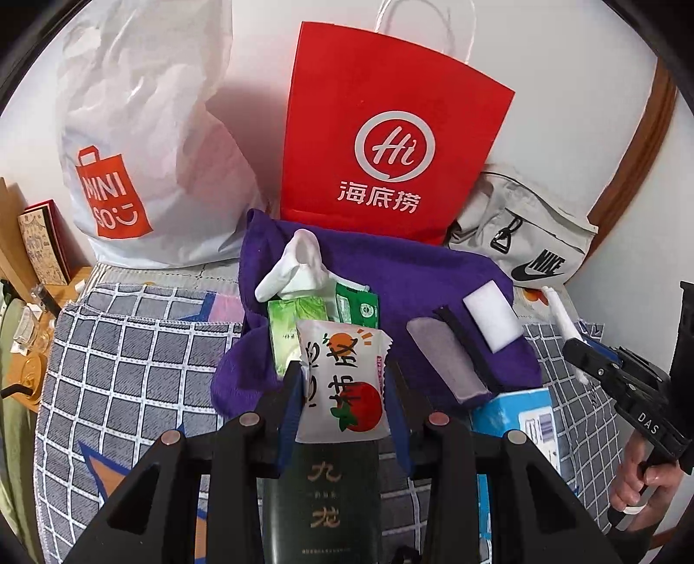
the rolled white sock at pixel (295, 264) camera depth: 22.9 cm.
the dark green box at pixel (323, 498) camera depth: 13.4 cm.
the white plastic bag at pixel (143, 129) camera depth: 12.2 cm.
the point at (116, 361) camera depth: 19.6 cm.
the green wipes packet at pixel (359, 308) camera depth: 28.3 cm.
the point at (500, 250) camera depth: 34.4 cm.
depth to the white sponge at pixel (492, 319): 29.2 cm.
